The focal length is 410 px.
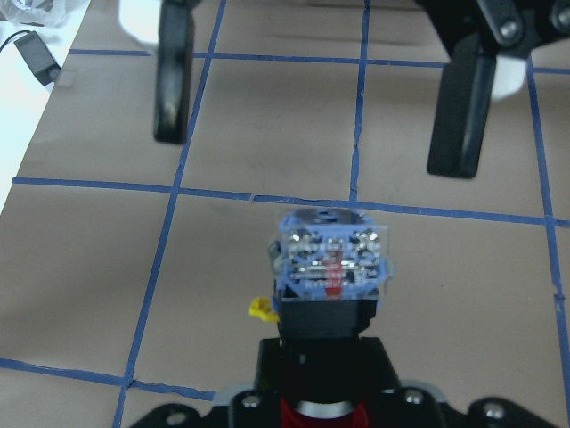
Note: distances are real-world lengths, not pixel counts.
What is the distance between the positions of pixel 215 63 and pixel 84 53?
224 mm

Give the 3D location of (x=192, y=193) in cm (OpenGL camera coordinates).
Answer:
(-13.0, 2.6, -55.5)

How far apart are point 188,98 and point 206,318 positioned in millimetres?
399

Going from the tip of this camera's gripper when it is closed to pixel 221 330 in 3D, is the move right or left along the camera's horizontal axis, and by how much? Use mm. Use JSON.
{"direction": "left", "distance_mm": 90}

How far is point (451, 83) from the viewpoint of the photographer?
5.50 inches

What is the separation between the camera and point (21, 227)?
551 mm

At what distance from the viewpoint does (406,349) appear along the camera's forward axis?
0.458m

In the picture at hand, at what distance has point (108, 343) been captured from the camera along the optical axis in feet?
1.581

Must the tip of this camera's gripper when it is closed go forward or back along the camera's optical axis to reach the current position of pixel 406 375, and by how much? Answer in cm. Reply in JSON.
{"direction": "forward", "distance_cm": 28.7}

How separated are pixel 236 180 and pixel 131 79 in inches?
9.99

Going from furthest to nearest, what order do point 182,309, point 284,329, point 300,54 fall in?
point 300,54
point 182,309
point 284,329

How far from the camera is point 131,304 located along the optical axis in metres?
0.499

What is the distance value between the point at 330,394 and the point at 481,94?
109 millimetres

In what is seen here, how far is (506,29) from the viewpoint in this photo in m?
0.123

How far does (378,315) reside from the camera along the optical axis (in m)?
0.475

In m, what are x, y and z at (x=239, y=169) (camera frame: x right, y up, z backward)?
(-0.068, 0.059, -0.562)

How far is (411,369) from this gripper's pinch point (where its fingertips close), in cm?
33.2

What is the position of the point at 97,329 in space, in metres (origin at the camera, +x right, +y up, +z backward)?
(-0.228, -0.138, -0.490)

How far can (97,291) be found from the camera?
20.03 inches

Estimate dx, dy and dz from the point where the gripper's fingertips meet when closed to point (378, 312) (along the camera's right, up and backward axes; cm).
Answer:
(9.2, -5.6, -31.6)

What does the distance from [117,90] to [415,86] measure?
450mm

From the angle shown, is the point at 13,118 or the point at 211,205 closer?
the point at 211,205

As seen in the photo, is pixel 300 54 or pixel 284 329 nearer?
pixel 284 329

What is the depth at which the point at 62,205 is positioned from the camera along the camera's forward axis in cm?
56.0

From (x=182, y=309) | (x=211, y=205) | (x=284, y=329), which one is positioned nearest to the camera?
(x=284, y=329)

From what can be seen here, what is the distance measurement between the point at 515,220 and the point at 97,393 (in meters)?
0.534

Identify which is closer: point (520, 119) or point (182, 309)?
point (182, 309)
